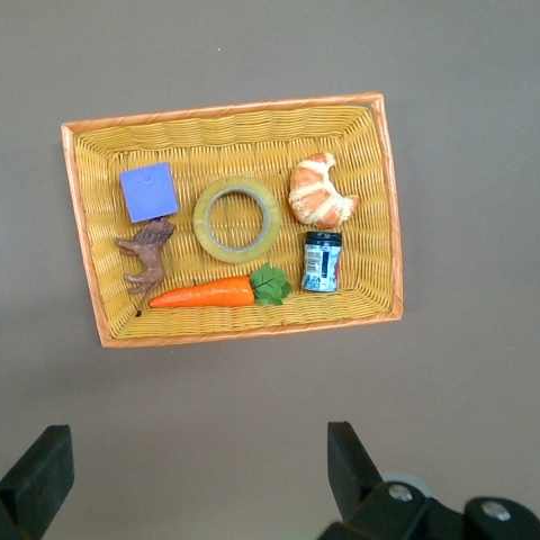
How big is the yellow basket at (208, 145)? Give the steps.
Actual size ≈ 39.9 cm
Edge pixels: (80, 238), (397, 204)
Size in pixels = √((397 - 80)² + (238 - 204)²) = 319 px
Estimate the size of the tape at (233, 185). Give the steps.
Actual size ≈ 11.6 cm
Edge pixels: (206, 250), (267, 189)
Size in pixels = √((267 - 206)² + (250 - 189)²) = 86 px
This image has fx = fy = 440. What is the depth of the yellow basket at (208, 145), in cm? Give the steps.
Depth = focal length · actual size / size in pixels = 440 · 39.9 / 319 = 55.0 cm
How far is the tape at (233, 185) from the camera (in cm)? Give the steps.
Depth = focal length · actual size / size in pixels = 440 · 11.6 / 86 = 59.3 cm
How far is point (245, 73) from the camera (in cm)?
57.2
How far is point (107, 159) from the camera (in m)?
0.579
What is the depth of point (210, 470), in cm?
64.5
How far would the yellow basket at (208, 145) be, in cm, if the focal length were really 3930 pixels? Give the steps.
Depth = focal length · actual size / size in pixels = 3930 · 39.9 / 319 = 491.6 cm
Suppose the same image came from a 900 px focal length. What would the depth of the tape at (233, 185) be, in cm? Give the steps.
Depth = focal length · actual size / size in pixels = 900 · 11.6 / 86 = 121.4 cm
